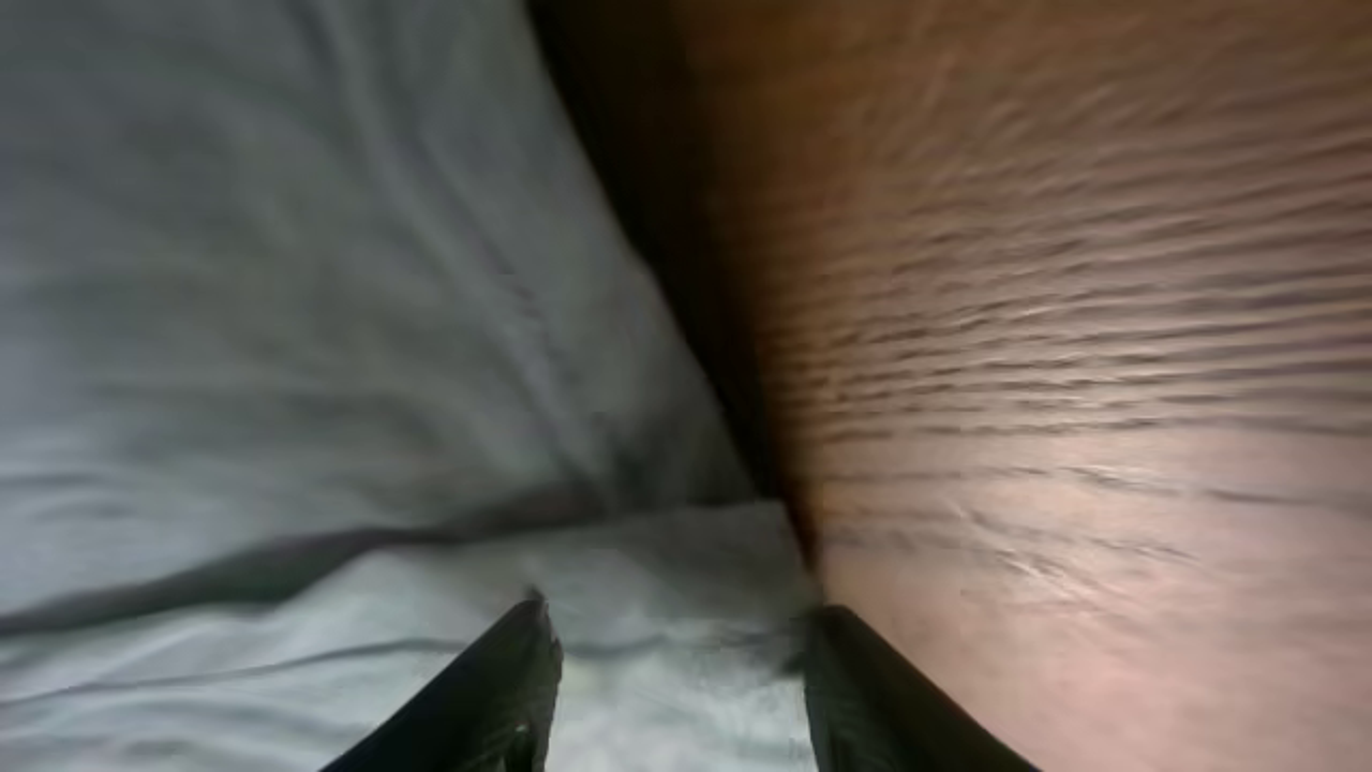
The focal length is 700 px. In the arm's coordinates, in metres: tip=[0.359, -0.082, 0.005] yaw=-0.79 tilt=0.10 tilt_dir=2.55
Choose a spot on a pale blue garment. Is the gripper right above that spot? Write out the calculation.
Pale blue garment: pixel (346, 361)
Spot straight below the gripper: (685, 586)
Gap right in the picture ≈ -0.049 m
Gap up in the picture ≈ 0.033 m
Picture right, in the arm's axes = (cos(yaw), sin(yaw)) = (cos(-0.79), sin(-0.79)) = (0.704, -0.710)
Picture up, in the arm's axes = (-sin(yaw), cos(yaw)) = (0.710, 0.704)
Move = gap right × picture right + gap up × picture up = -0.049 × (0.704, -0.710) + 0.033 × (0.710, 0.704) = (-0.011, 0.058) m
Target = tip + move = (0.359, -0.082) + (-0.011, 0.058) = (0.348, -0.024) m
Distance to move = √((-0.011)² + 0.058²) = 0.059 m
Lined up (within 0.02 m)? 0.059 ≥ 0.02, so no
